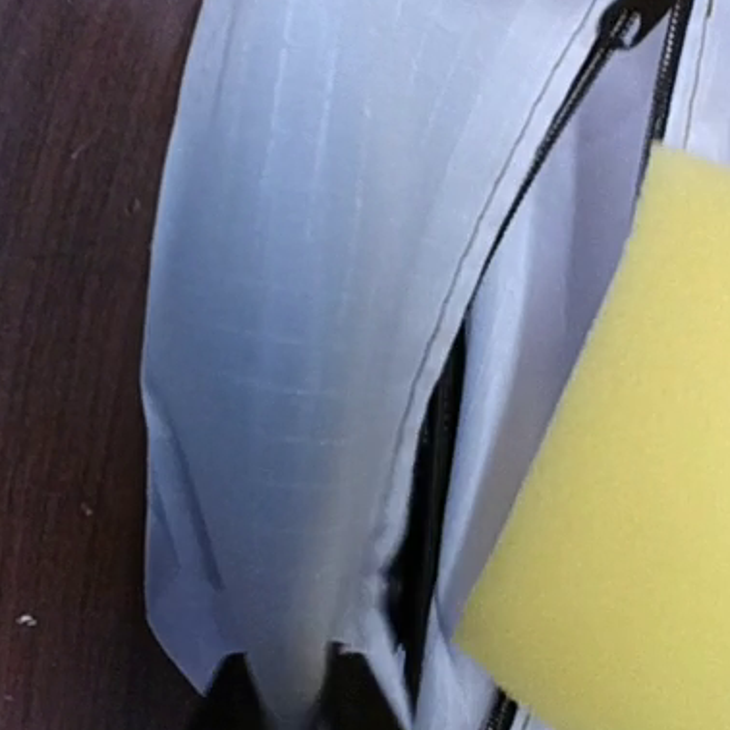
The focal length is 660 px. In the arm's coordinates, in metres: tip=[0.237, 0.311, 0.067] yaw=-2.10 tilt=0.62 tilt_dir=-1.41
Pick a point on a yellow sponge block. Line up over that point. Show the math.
Yellow sponge block: pixel (680, 603)
Spot straight below the gripper: (191, 582)
Gap right in the image ≈ 0.030 m
Gap up in the image ≈ 0.020 m (measured parallel to the ground, though from here the point appears below the landing spot)
Image right, in the arm's axes = (cos(yaw), sin(yaw)) = (cos(-2.10), sin(-2.10)) = (-0.505, -0.863)
Image up, in the arm's axes = (-sin(yaw), cos(yaw)) = (0.863, -0.505)
Move = gap right × image right + gap up × image up = 0.030 × (-0.505, -0.863) + 0.020 × (0.863, -0.505) = (0.002, -0.036) m
New position = tip + move = (0.237, 0.311) + (0.002, -0.036) = (0.239, 0.275) m
Distance to move = √(0.002² + (-0.036)²) = 0.036 m
Lined up before the move (within 0.02 m)? 0.036 ≥ 0.02, so no
